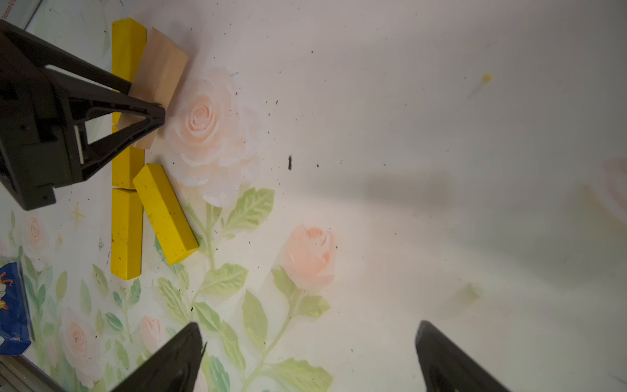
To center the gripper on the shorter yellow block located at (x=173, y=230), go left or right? left
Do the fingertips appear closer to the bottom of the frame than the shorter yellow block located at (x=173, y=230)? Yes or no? Yes.
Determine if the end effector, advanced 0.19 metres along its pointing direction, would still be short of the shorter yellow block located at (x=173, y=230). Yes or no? No.
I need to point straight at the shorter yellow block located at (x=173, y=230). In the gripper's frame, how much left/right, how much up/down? 0.129 metres left, then 0.025 metres down.
